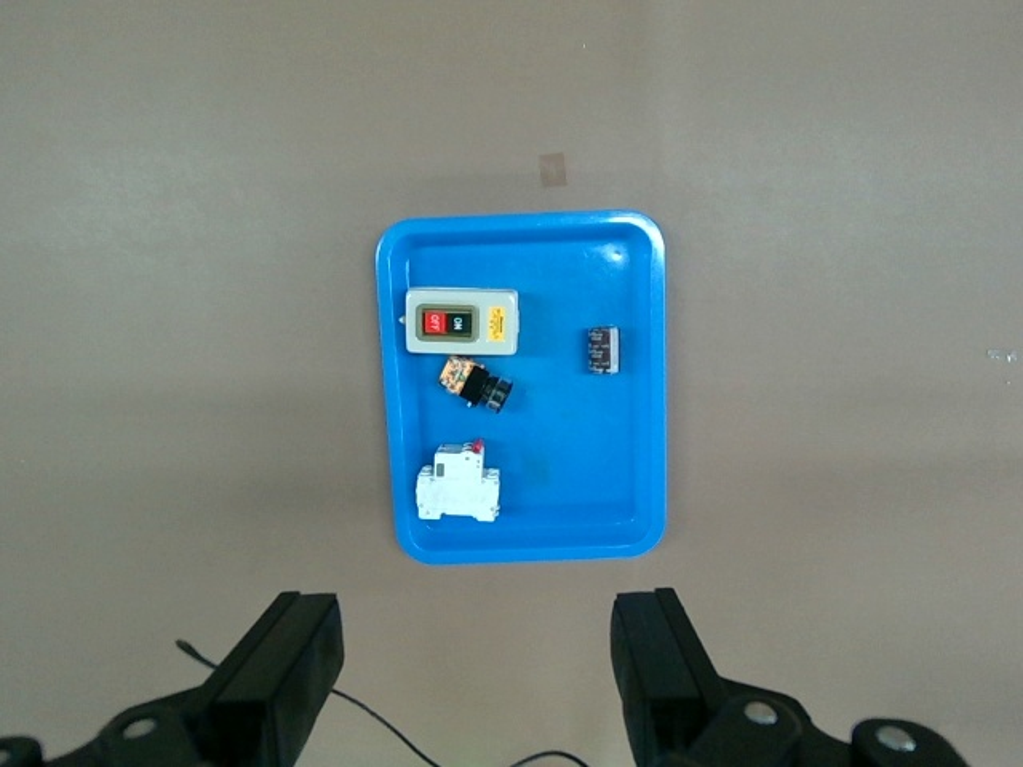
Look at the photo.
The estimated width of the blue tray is twenty-six centimetres.
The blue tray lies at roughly sixty-two centimetres from the camera.
